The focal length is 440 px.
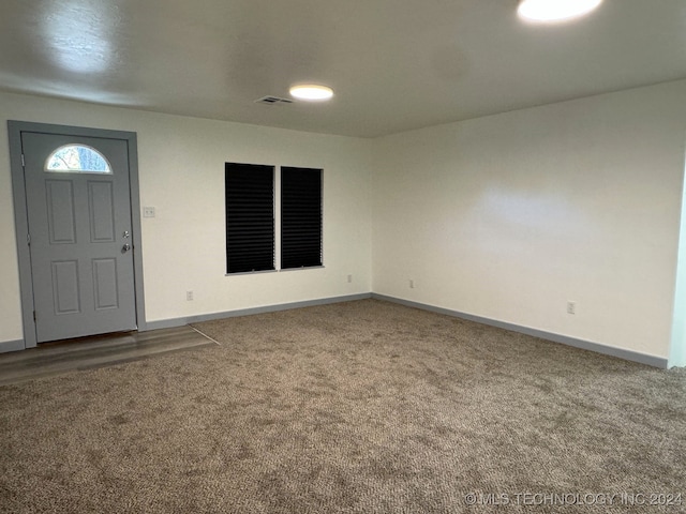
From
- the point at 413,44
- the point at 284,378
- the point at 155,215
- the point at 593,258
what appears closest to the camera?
the point at 413,44

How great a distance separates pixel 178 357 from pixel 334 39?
3.08 m

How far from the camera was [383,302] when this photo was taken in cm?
668

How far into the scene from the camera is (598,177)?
13.9 feet

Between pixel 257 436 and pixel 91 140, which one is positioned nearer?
pixel 257 436

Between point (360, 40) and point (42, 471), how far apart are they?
120 inches

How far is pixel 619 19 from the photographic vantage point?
97.3 inches

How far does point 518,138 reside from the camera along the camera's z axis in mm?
4863

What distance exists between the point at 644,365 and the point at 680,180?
163 centimetres

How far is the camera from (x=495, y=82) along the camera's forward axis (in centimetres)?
378

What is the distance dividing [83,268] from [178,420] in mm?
2651

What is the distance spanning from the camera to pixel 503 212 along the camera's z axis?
509 centimetres

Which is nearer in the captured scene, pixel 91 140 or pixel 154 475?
pixel 154 475

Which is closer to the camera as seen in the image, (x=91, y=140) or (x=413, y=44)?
(x=413, y=44)

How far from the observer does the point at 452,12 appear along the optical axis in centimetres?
238

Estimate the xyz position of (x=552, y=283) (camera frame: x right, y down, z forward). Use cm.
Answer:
(220, 28, 465)

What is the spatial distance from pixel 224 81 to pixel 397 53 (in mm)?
1550

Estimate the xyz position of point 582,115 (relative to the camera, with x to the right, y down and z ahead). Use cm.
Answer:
(233, -138, 430)

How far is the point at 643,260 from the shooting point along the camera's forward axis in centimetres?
396

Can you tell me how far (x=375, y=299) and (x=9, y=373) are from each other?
4.61 metres

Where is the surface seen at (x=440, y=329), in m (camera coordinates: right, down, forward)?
(1.12, 0.84, 5.13)

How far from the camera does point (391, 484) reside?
2242 mm

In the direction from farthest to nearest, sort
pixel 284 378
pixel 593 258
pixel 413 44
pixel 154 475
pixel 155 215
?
1. pixel 155 215
2. pixel 593 258
3. pixel 284 378
4. pixel 413 44
5. pixel 154 475
